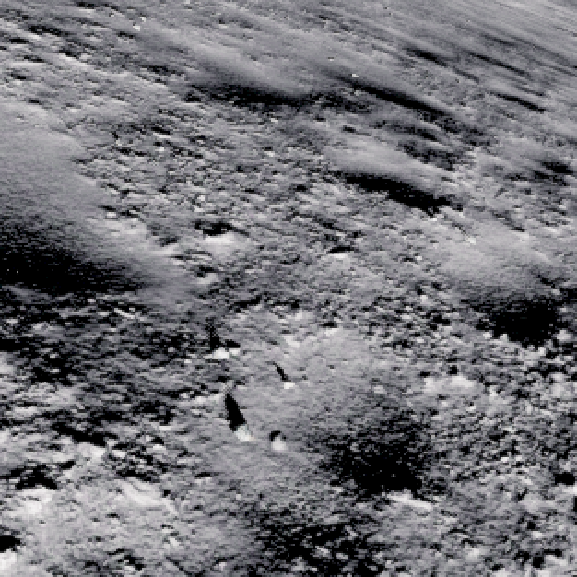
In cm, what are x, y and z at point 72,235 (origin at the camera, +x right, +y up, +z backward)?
(-78, 19, -202)

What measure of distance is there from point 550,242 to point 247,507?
2.89 metres

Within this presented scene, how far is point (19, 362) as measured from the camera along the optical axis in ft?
4.98

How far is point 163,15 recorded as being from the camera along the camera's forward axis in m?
4.56

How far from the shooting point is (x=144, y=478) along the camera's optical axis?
1422 millimetres

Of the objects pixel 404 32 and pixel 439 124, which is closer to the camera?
pixel 439 124

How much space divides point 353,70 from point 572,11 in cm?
2053

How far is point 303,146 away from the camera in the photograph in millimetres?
3486

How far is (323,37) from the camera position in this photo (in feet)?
19.5

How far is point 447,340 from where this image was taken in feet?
8.07

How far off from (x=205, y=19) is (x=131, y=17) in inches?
34.0

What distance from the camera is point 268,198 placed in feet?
9.25

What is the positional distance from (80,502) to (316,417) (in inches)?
30.1

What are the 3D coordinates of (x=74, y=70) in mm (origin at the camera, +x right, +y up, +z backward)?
(-1204, 1218, -3113)

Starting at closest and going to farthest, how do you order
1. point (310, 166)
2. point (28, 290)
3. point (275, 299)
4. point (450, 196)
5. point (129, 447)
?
1. point (129, 447)
2. point (28, 290)
3. point (275, 299)
4. point (310, 166)
5. point (450, 196)

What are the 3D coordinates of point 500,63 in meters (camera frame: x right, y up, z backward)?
(2.83, 3.10, -8.49)

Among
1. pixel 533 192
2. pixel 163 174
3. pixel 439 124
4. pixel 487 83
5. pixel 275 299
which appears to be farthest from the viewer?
pixel 487 83

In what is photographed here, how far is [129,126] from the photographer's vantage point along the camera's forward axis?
2.85m

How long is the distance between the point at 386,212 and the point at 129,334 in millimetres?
1813

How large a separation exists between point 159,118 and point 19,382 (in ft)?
6.40

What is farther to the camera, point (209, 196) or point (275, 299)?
point (209, 196)

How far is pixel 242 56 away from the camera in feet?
14.6

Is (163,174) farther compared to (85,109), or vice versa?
(85,109)
